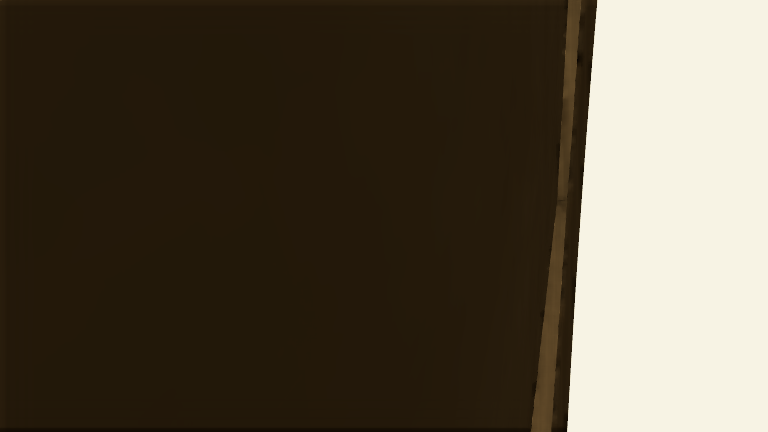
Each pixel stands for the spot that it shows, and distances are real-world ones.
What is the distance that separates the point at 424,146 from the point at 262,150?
8.6 cm

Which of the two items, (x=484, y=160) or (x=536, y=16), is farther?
(x=536, y=16)

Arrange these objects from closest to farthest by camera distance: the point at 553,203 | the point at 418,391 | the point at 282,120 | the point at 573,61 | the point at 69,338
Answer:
the point at 69,338 → the point at 282,120 → the point at 418,391 → the point at 553,203 → the point at 573,61

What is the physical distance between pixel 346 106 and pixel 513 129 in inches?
12.06

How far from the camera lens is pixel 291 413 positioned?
82 mm

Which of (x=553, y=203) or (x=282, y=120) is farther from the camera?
(x=553, y=203)

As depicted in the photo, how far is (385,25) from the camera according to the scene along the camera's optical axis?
111mm

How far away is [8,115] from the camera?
0.038 metres

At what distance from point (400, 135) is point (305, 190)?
0.053 meters

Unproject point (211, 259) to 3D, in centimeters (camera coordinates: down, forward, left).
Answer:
(0.7, 6.1, 2.7)

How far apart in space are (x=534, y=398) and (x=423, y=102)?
1.214m

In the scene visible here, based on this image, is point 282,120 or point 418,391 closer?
point 282,120

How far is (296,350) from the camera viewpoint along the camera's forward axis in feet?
0.271

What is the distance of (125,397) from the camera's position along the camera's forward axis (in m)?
0.050

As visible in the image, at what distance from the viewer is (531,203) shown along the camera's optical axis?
606 millimetres

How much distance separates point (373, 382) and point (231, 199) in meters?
0.079

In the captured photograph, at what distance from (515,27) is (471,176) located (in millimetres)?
193

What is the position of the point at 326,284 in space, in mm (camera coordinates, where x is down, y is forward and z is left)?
(16, 91, 13)

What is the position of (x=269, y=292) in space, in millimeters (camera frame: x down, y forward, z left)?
(14, 74, 21)

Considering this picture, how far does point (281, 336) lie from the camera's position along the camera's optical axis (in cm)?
7.8

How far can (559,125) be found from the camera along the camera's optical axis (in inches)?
65.86

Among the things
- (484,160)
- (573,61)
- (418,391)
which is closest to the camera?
(418,391)

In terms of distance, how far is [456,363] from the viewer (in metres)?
0.216
